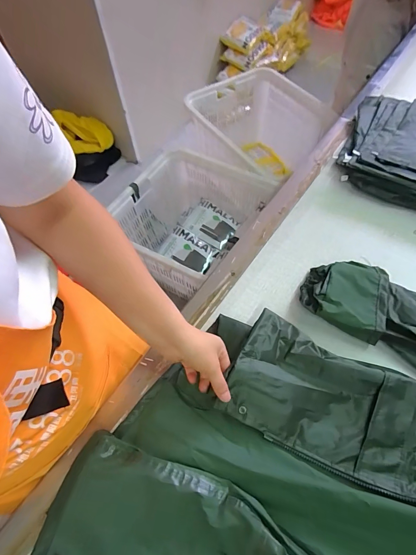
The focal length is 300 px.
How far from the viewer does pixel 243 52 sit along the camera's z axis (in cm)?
210.0

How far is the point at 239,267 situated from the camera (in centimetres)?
56.7

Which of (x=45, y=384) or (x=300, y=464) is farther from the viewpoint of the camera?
(x=300, y=464)

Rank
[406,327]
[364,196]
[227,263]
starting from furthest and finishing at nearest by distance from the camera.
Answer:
[364,196], [227,263], [406,327]

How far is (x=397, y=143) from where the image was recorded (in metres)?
0.741

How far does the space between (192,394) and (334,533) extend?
24.9 cm

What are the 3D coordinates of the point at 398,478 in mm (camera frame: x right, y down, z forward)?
(249, 264, 352)

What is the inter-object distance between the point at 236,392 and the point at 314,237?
0.356 meters

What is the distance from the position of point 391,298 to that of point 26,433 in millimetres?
527

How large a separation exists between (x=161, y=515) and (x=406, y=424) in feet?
1.121

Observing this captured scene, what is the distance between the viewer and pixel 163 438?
1.271 ft

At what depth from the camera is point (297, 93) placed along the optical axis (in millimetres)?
1745

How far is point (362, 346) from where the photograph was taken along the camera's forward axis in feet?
1.523

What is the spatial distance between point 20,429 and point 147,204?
124.1 centimetres

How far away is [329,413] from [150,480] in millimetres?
254

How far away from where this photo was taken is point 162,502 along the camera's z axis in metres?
0.333

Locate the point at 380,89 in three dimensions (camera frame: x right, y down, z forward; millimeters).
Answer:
(490, -514, 927)

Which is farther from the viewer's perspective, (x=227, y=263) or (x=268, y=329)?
(x=227, y=263)

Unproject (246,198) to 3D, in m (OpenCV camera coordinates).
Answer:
(0.181, -0.340, 1.451)

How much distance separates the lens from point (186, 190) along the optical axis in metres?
1.520

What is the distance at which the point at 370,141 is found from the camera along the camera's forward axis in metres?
0.741

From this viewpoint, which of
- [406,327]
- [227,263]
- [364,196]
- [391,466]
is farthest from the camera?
[364,196]
